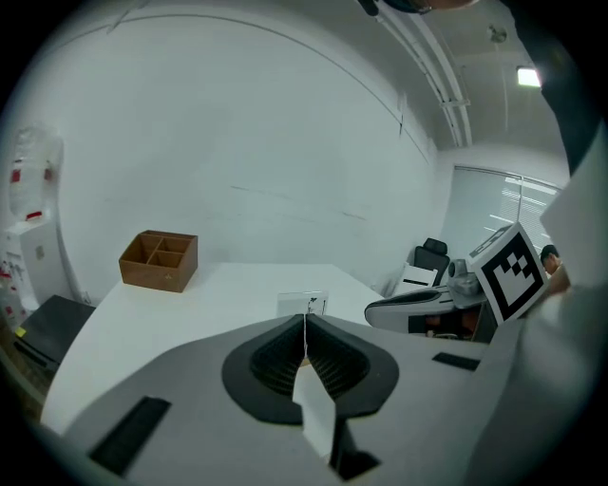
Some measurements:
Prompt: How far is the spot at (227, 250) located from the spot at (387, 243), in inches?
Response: roughly 56.9 inches

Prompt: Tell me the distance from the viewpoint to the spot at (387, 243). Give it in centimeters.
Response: roughly 138.8 centimeters

